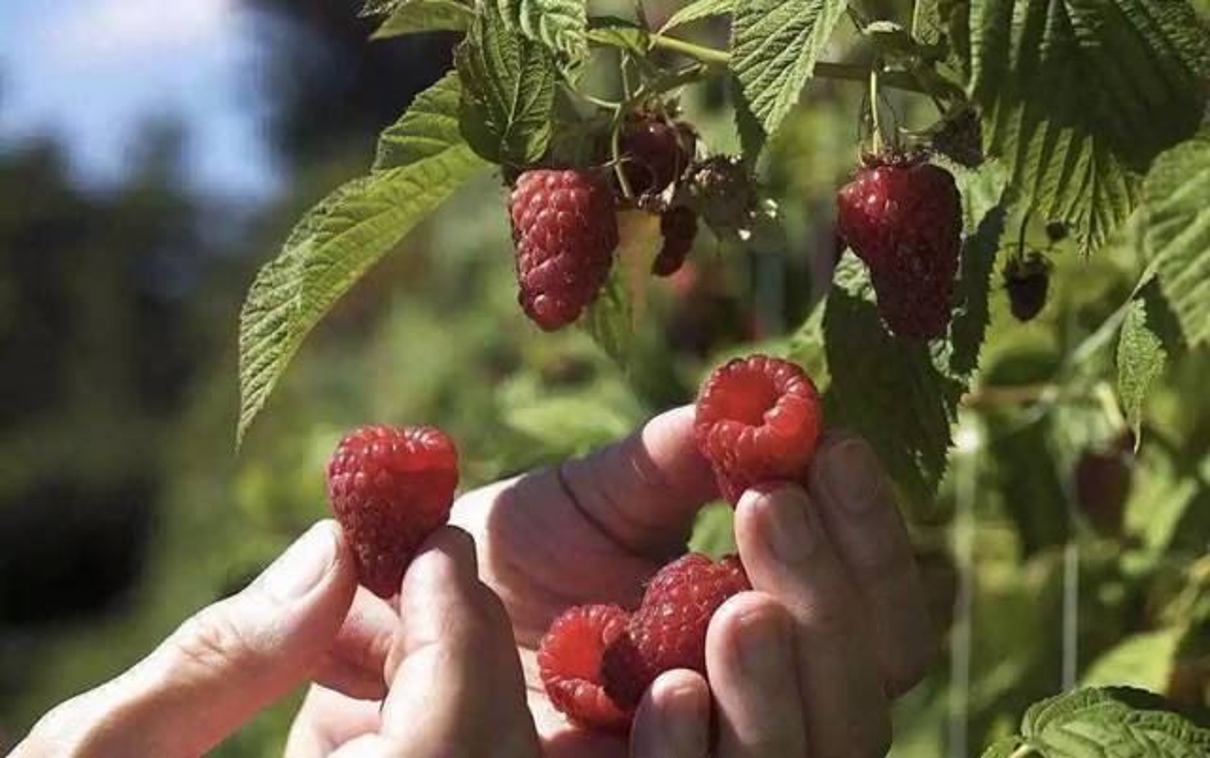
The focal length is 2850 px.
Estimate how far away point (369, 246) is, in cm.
41.9
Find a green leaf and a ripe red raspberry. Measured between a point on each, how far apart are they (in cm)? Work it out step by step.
Green leaf: pixel (343, 248), depth ≈ 41.8 cm
Ripe red raspberry: pixel (906, 239), depth ≈ 38.0 cm
Difference across the image ≈ 7.9 cm
Depth difference = 41.8 − 38.0 = 3.8 cm
Distance = √(difference across the image² + depth difference²) = √(7.9² + 3.8²) = 8.8 cm
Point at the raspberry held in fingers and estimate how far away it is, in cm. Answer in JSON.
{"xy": [390, 496], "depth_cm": 42.1}
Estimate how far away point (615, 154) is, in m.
0.405
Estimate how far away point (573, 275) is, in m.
0.404
